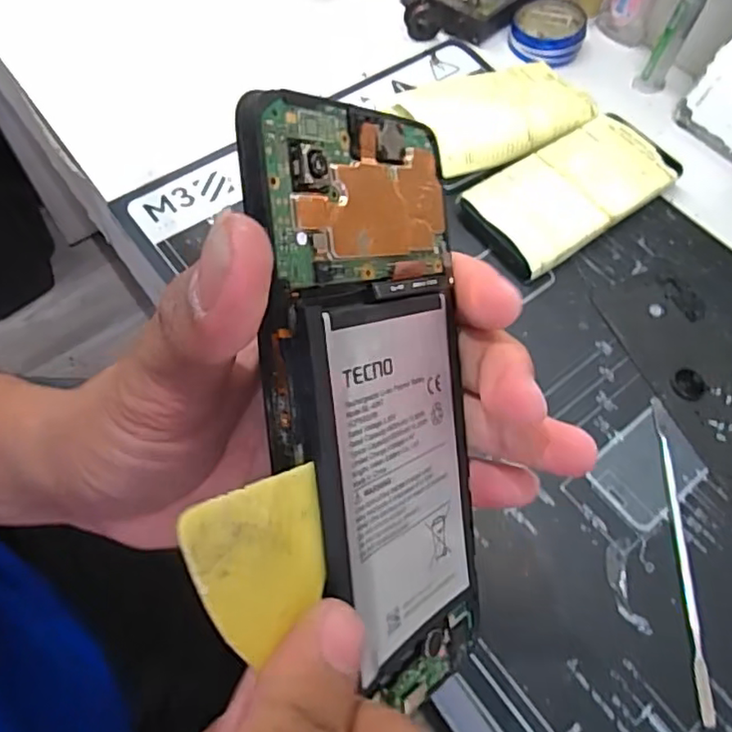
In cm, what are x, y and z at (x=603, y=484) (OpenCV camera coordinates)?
(13.3, 6.6, 35.4)

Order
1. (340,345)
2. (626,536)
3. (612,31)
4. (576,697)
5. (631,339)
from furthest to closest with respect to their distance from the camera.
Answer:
(612,31) > (631,339) > (626,536) > (576,697) > (340,345)

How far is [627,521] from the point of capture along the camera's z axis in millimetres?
346

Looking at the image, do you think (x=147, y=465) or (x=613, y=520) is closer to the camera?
(x=147, y=465)

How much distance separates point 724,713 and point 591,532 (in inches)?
3.73

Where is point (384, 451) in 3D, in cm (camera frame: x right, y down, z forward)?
(0.4, 2.1, 15.4)

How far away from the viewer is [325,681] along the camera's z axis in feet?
0.376

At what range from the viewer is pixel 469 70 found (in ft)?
1.659

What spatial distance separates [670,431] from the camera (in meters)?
0.371

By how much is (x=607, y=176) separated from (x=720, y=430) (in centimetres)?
18.8

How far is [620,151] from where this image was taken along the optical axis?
447 mm

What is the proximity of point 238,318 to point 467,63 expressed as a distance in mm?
476

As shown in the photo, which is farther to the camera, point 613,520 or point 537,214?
point 537,214

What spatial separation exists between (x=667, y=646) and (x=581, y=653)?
4.3 cm

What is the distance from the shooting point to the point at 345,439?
142mm

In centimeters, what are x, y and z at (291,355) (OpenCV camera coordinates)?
(-1.6, -0.2, 13.2)

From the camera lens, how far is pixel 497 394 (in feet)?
0.544

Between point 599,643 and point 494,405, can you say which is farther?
point 599,643

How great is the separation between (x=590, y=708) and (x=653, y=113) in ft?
1.450

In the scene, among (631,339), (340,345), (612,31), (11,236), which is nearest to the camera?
(340,345)

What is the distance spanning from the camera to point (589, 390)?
38.1 centimetres

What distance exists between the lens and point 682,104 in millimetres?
488

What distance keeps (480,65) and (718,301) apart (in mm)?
271
